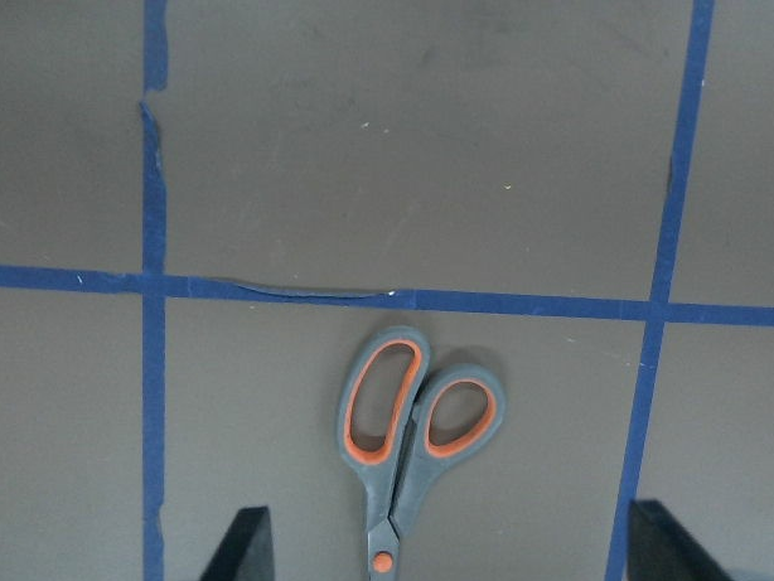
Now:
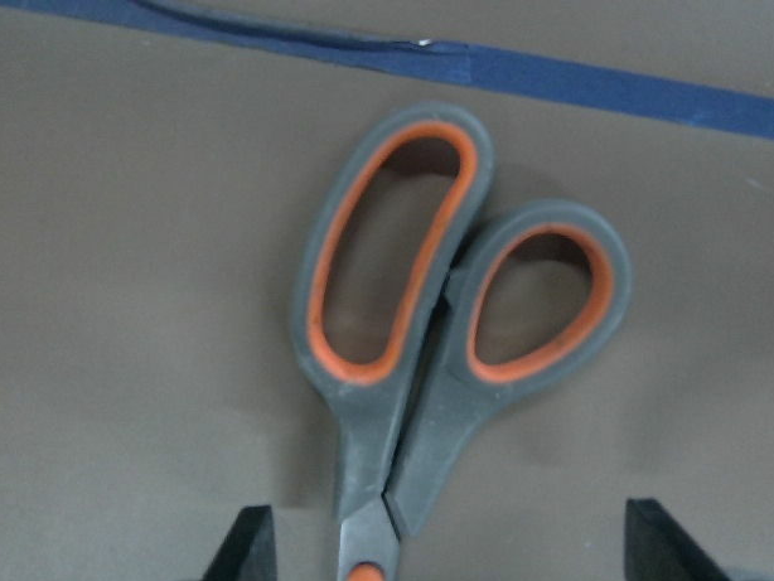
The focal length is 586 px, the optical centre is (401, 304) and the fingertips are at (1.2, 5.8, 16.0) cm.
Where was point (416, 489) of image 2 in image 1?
[405, 513]
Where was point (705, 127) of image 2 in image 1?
[541, 316]
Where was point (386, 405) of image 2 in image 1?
[386, 473]
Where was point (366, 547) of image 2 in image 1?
[381, 544]
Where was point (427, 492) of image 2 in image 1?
[411, 514]
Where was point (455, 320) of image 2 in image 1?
[418, 429]
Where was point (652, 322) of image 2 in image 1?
[521, 417]
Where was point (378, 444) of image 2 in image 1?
[384, 492]
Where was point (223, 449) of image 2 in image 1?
[303, 500]
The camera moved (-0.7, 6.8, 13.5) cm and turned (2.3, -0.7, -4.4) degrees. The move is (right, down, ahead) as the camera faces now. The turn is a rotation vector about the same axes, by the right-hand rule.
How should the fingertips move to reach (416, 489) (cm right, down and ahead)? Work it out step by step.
In image 1: (405, 513)
Lens distortion: small
Without the rotation = (405, 513) rotated by (-2.3, 0.7, 4.4) degrees = (395, 540)
Parallax in y = 540 - 489 = 51 px
Pixels from centre = 540 - 304 = 236 px
Depth = (focal length * move down - pixels from centre * move ahead) / parallax = (586 * 6.8 - 236 * 13.5) / 51 = (3984.8 - 3186) / 51 = 798.8 / 51 = 15.7 cm
Right of the camera = (x - centre x) * depth / focal length = (416 - 401) * 15.7 / 586 = 0.4 cm
Down from the camera = (y - centre y) * depth / focal length = (489 - 304) * 15.7 / 586 = 5.0 cm
Offset = (right, down, depth) - fingertips = (0.4, 5.0, 15.7) - (1.2, 5.8, 16.0) = (-0.8, -0.8, -0.3) cm
Would closing now pinch that exact spot? yes
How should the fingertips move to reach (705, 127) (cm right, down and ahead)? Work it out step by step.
In image 1: (541, 316)
Lens distortion: small
Without the rotation = (541, 316) rotated by (-2.3, 0.7, 4.4) degrees = (547, 351)
Parallax in y = 351 - 127 = 224 px
Pixels from centre = 351 - 304 = 47 px
Depth = (focal length * move down - pixels from centre * move ahead) / parallax = (586 * 6.8 - 47 * 13.5) / 224 = (3984.8 - 634.5) / 224 = 3350.3 / 224 = 15.0 cm
Right of the camera = (x - centre x) * depth / focal length = (705 - 401) * 15.0 / 586 = 7.8 cm
Down from the camera = (y - centre y) * depth / focal length = (127 - 304) * 15.0 / 586 = -4.5 cm
Offset = (right, down, depth) - fingertips = (7.8, -4.5, 15.0) - (1.2, 5.8, 16.0) = (6.6, -10.3, -1.0) cm
Would closing now pinch that exact spot? no
